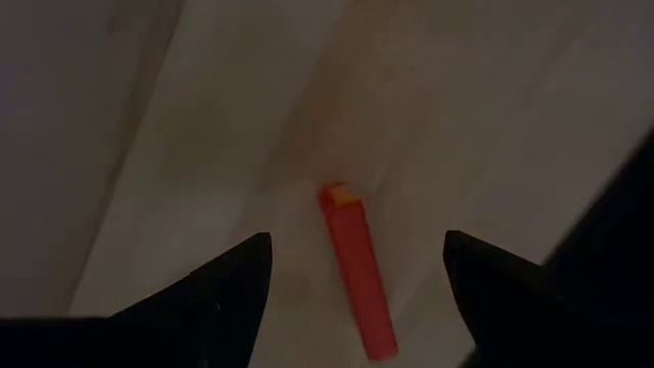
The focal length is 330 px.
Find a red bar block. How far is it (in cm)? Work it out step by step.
Pixel: (359, 274)
Opposite edges: (340, 276), (377, 265)
Size in the image = sqrt((377 - 340)^2 + (276 - 265)^2) = 39 px
True size ≈ 1.5 cm
Distance from the camera = focal length * true size / size in the image = 330 * 1.5 / 39 = 12.7 cm
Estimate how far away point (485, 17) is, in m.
0.119
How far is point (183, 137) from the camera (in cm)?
11.9
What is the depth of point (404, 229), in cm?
14.8
